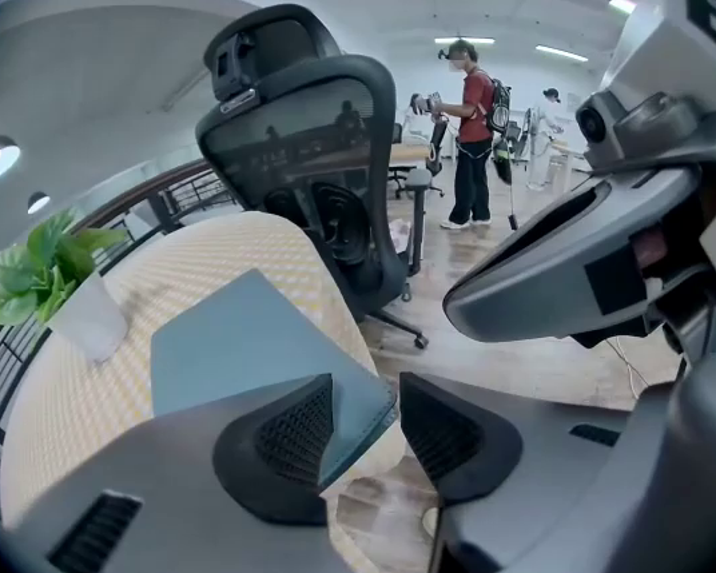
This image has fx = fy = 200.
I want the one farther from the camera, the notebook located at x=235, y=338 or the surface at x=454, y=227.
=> surface at x=454, y=227
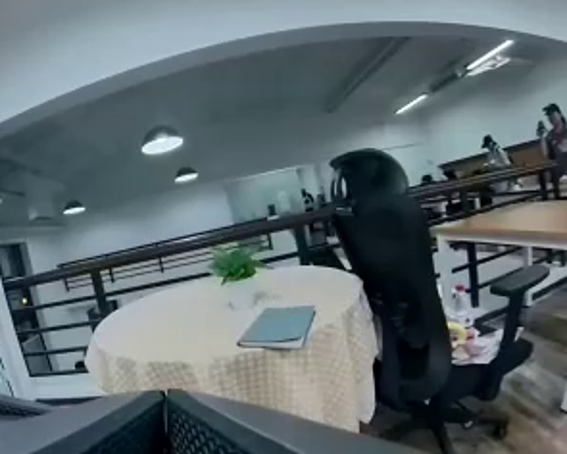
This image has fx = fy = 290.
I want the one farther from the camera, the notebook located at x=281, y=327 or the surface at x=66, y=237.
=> surface at x=66, y=237
